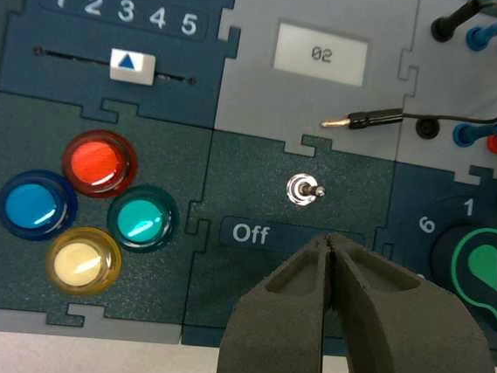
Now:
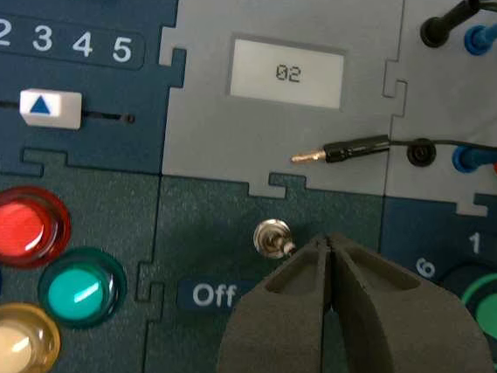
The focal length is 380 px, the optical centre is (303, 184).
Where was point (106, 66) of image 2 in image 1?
[176, 37]
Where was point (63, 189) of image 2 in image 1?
[133, 134]
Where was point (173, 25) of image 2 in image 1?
[231, 8]
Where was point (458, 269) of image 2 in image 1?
[454, 228]
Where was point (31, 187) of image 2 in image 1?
[107, 131]
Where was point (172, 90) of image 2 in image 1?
[227, 60]
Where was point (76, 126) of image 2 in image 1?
[149, 83]
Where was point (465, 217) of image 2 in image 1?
[461, 184]
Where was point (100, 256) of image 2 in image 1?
[159, 193]
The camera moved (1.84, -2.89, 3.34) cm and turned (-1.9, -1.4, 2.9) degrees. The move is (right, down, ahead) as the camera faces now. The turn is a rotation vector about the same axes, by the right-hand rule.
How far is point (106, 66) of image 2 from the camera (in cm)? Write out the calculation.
In image 1: (176, 37)
Lens distortion: small
With the camera's turn undone = (176, 37) rotated by (1.9, 1.4, -2.9) degrees = (177, 30)
Disparity in x = 177 - 106 = 71 px
Pixels from centre = 177 - 303 = -126 px
Depth = (focal length · move right - pixels from centre · move ahead) / disparity = (380 · 1.84 - (-126) · 3.34) / 71 = (699.2 - (-420.84)) / 71 = 1120.04 / 71 = 15.8 cm
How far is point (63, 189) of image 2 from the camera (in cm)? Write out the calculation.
In image 1: (133, 134)
Lens distortion: small
With the camera's turn undone = (133, 134) rotated by (1.9, 1.4, -2.9) degrees = (141, 130)
Disparity in x = 141 - 63 = 78 px
Pixels from centre = 141 - 303 = -162 px
Depth = (focal length · move right - pixels from centre · move ahead) / disparity = (380 · 1.84 - (-162) · 3.34) / 78 = (699.2 - (-541.08)) / 78 = 1240.28 / 78 = 15.9 cm
